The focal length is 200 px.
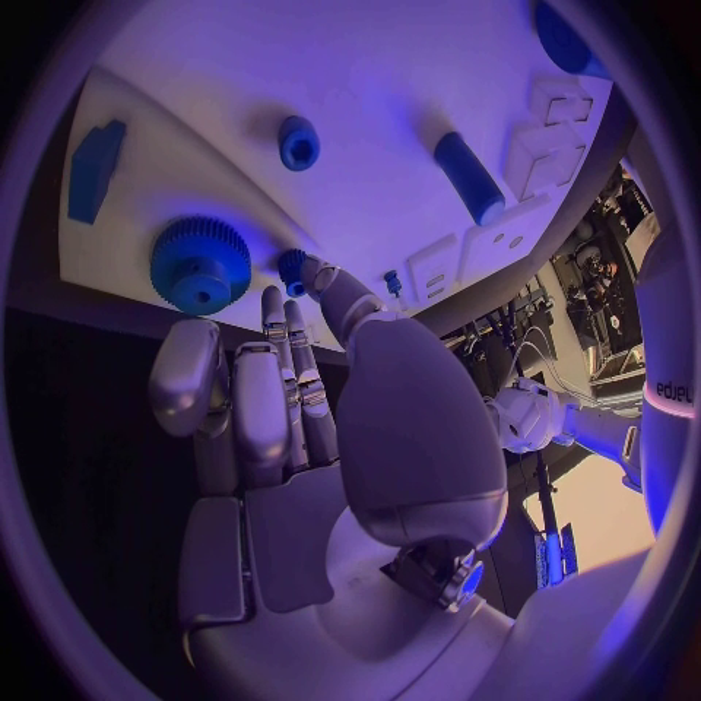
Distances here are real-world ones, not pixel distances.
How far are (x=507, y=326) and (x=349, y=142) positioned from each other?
912 millimetres

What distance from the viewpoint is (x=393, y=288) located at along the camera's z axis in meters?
0.18

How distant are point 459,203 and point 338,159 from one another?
102 mm

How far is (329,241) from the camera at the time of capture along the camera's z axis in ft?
0.40

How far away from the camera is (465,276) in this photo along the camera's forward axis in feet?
0.76

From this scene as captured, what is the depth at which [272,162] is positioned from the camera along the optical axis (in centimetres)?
6.0

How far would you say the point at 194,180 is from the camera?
2.25 inches

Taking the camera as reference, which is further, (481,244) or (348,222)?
(481,244)

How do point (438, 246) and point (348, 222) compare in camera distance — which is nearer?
point (348, 222)

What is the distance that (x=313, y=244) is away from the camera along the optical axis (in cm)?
12.2

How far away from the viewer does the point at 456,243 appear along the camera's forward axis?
15.8 centimetres

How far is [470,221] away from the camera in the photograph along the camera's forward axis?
0.14 meters

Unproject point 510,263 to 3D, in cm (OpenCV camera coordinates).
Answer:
(26.6, -11.2, 24.0)

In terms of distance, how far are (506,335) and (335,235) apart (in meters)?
0.89

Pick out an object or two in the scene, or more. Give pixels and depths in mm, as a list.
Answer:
- blue gear [199,263]: 79 mm
- blue knob [300,142]: 48 mm
- small blue peg [292,266]: 117 mm
- blue cylinder [468,175]: 62 mm

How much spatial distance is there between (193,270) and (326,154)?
0.248ft

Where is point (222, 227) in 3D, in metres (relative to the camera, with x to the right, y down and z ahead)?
(-0.062, -0.050, 0.082)
